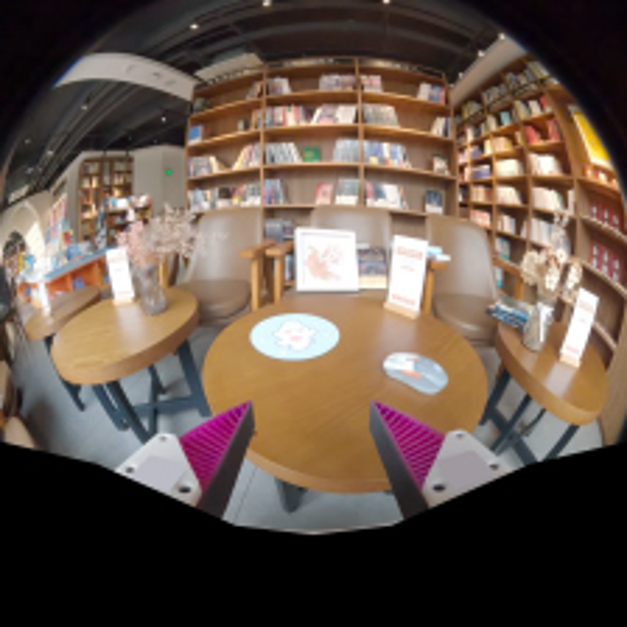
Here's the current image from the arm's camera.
Operator: Compute the depth of the round pale mat at pixel 295,337 in camera coordinates. [centimeters]
Robot: Around 54.0 centimetres
Operator: In this picture, how far from the camera is the mouse at pixel 415,370, in centimeters?
Robot: Around 38.7 centimetres
Operator: Find how much deeper the spot at pixel 320,502 is than the round wooden table at pixel 281,407 in this image. [centimeters]
Robot: Around 25.5 centimetres
Operator: Please report the distance between the lens and the propped sign card at pixel 328,264. [centimeters]
Robot: Around 110.8 centimetres
